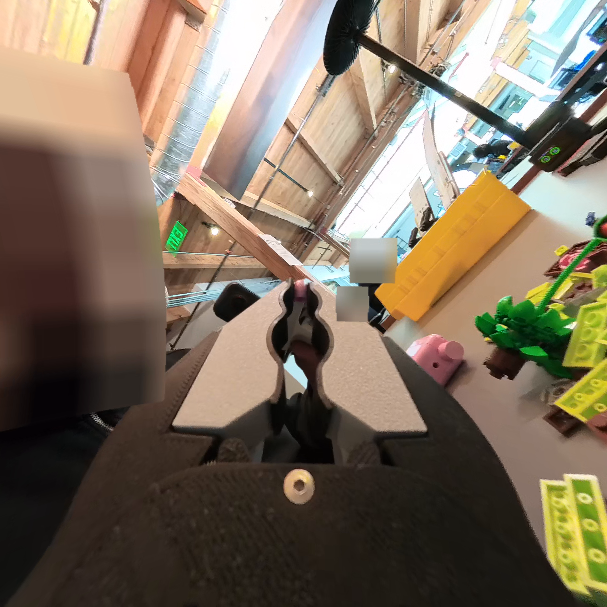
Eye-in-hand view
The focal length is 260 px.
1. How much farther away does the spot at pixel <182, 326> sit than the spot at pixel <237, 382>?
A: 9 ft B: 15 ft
B
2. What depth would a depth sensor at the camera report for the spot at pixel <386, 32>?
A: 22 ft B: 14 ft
B
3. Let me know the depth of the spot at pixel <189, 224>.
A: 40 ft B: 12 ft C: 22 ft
B
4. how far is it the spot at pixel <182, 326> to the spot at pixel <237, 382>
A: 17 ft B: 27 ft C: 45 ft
A
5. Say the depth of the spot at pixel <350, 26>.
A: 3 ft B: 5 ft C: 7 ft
B
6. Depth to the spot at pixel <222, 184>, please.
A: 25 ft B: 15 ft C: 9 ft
C
